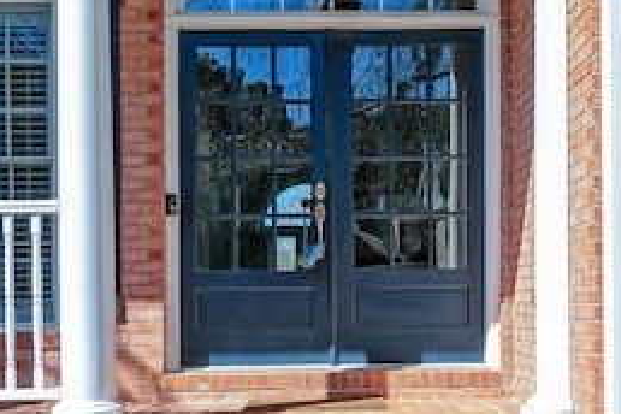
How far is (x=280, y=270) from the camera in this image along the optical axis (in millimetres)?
6134

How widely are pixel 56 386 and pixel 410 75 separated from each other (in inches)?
113

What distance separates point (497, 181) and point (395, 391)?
143 cm

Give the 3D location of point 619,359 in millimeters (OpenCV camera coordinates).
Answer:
(1355, 674, 4253)

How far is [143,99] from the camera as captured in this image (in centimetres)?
594

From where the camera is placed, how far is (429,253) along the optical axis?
6.18 metres

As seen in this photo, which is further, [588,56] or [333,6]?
[333,6]

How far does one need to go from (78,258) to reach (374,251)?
2210mm

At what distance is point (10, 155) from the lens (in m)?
6.04

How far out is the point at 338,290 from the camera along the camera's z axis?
6097mm

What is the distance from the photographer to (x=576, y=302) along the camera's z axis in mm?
4616

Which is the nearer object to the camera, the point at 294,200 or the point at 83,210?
the point at 83,210

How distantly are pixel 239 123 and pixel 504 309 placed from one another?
6.59 feet

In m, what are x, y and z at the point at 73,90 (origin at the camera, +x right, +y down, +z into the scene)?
(-1.12, -0.54, 4.61)

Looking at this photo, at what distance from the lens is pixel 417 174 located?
6.20m

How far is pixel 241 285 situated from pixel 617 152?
8.55 feet

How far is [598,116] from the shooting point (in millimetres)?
4426

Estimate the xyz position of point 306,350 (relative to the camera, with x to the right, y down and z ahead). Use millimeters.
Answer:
(-25, 905, 6064)

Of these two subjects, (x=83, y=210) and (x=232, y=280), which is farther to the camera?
(x=232, y=280)

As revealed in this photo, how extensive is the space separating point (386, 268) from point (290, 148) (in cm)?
97

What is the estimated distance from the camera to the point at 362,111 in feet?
20.4
